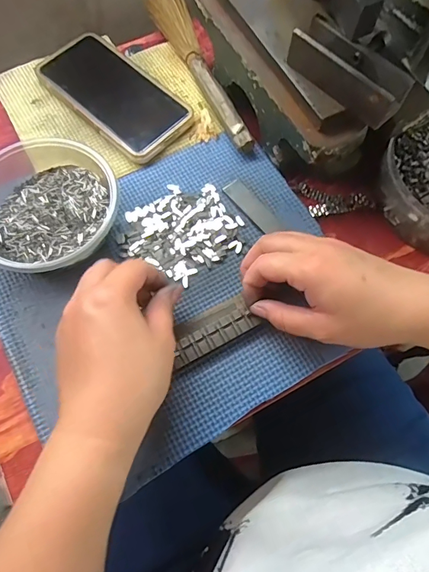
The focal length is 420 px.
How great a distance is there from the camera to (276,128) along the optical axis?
1.156 ft

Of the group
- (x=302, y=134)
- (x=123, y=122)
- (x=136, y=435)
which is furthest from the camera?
(x=123, y=122)

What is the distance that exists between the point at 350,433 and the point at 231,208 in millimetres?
281

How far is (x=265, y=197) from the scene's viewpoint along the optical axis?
1.221ft

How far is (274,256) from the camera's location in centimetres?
28.9

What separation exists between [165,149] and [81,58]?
0.443ft

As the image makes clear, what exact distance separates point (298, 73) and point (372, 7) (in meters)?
0.064

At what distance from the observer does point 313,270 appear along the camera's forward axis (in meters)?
0.266

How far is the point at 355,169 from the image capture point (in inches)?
15.11

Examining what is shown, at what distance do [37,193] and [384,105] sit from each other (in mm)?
275

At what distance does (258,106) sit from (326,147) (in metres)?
0.083

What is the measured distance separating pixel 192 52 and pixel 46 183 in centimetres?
20.3

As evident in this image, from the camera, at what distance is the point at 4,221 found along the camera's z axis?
33.5 cm

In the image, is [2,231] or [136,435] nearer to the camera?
[136,435]

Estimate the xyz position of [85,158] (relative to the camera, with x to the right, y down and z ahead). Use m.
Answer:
(-0.105, -0.103, 0.336)

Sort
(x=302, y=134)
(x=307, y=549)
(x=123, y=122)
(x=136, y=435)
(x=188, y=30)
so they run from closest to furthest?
(x=136, y=435) < (x=307, y=549) < (x=302, y=134) < (x=123, y=122) < (x=188, y=30)

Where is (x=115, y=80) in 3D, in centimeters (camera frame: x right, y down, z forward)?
(-9.7, -20.1, 40.5)

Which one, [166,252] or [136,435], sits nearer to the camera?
[136,435]

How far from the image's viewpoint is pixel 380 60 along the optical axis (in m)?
0.293

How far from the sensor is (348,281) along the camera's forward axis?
10.33 inches

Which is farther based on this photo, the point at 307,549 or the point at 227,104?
the point at 227,104

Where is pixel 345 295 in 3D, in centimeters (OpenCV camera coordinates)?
(8.3, 0.6, 26.4)

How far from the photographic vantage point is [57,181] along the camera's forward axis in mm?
349
